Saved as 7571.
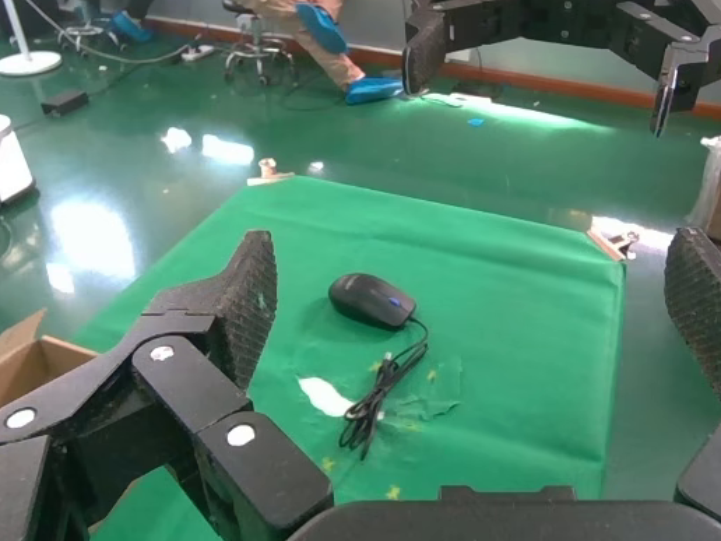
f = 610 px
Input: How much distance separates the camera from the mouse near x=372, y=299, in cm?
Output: 71.8 cm
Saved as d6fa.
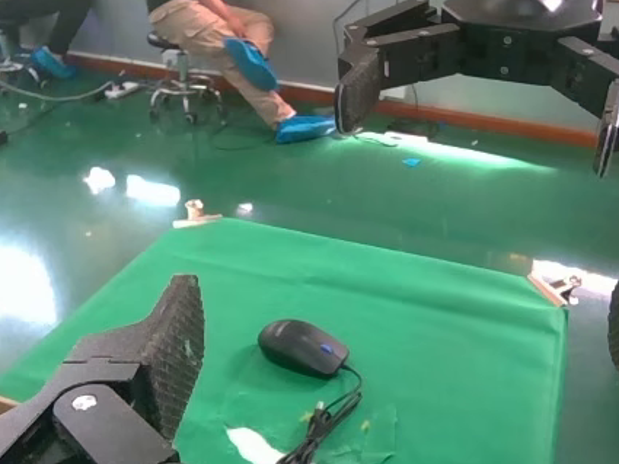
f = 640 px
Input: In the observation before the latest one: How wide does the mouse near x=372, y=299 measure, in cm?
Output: 5.6 cm
